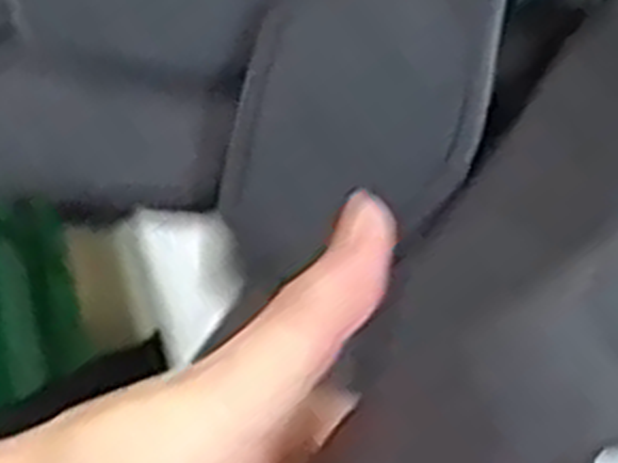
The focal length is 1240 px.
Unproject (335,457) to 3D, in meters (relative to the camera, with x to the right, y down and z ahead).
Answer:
(0.006, 0.052, 0.295)

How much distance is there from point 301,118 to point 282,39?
2.8 cm

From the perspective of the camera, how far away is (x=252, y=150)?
16.72 inches

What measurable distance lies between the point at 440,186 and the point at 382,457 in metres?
0.139

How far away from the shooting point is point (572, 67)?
0.399 meters

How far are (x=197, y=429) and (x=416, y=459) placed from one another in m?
0.049

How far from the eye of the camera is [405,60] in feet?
1.340

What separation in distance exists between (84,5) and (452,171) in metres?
0.149

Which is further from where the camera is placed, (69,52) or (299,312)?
(69,52)

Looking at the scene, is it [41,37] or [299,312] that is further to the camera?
[41,37]

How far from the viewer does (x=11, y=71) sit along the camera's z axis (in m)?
0.451

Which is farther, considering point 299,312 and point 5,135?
point 5,135

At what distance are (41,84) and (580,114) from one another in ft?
0.635

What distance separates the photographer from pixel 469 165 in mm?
405

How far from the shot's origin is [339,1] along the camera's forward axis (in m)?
0.412

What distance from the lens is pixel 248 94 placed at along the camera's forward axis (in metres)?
0.422

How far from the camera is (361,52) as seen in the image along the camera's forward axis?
0.412m

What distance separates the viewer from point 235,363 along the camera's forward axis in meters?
0.289

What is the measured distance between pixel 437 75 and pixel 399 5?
2.7cm

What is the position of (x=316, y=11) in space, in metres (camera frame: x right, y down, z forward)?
(0.003, -0.074, 0.414)

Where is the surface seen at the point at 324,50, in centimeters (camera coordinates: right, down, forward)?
(0.5, -6.1, 41.5)
